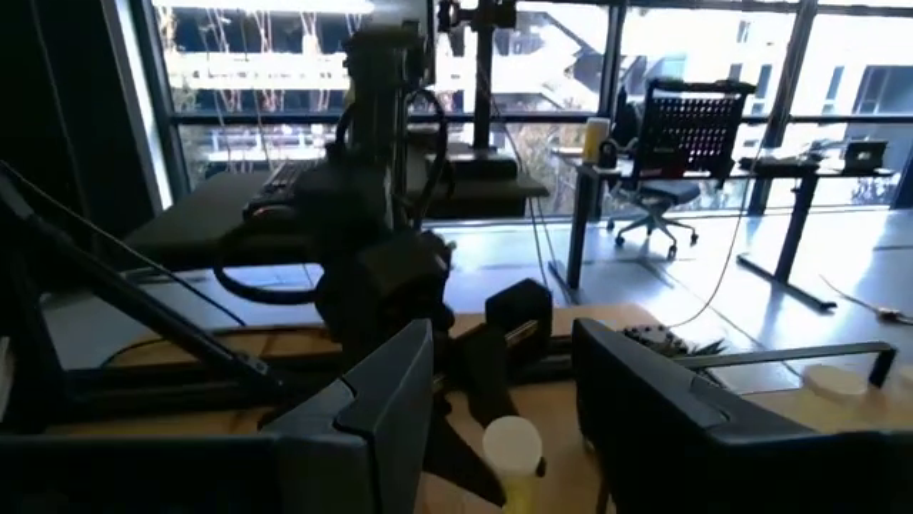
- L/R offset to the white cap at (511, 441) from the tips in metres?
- 0.010 metres to the right.
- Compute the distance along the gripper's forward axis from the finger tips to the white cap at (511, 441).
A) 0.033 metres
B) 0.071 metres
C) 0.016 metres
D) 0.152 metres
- B) 0.071 metres
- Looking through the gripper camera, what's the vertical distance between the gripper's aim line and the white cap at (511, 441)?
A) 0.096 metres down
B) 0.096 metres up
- A) 0.096 metres down
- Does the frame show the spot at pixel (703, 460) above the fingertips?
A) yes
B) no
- B) no
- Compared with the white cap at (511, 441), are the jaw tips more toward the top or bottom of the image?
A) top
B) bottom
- A) top
